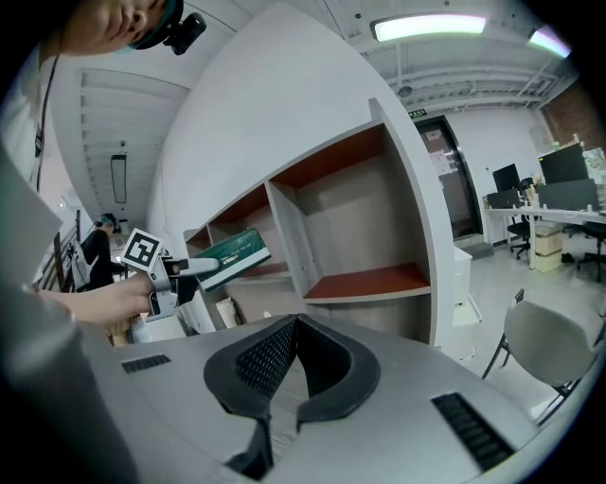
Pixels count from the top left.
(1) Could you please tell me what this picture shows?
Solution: It shows a wide-angle view of an office, with dark gripper jaws in front, a shelving unit with reddish-brown surfaces, and a person holding a device that grips a green and white object.
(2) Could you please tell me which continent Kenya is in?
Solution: Kenya is in Africa.
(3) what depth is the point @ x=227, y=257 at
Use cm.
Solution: 27.5 cm
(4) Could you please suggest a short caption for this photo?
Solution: Handheld gripper beside office shelving
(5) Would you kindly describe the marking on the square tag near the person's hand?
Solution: It has a black-and-white, blocky pattern like a fiducial marker.
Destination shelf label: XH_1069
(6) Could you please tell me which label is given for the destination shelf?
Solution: XH_1069
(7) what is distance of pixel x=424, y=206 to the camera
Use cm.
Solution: 16.7 cm
